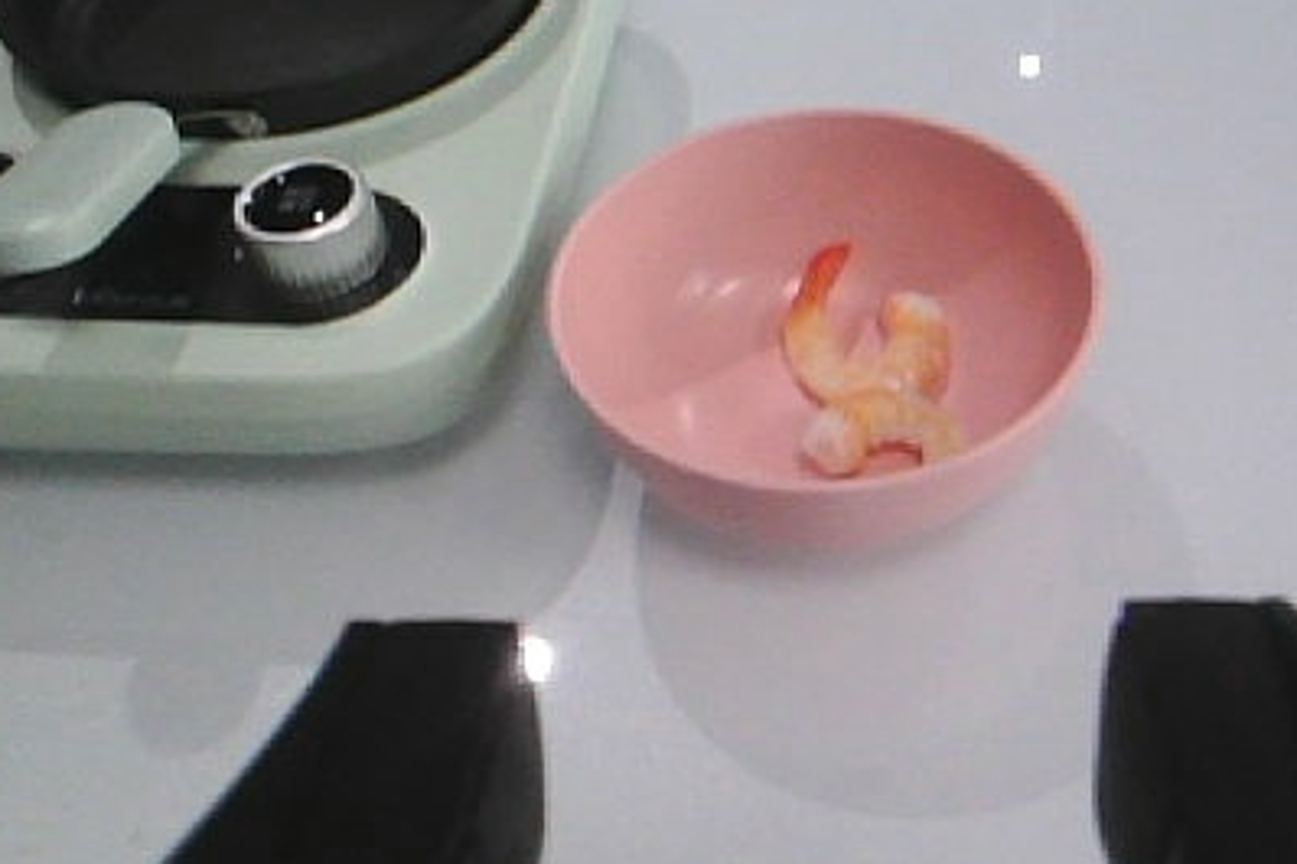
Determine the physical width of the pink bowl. About 126 mm, judging by the image.
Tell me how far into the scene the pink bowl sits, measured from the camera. The depth is 422 mm.
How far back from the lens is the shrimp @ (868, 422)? Looks like 402 mm.
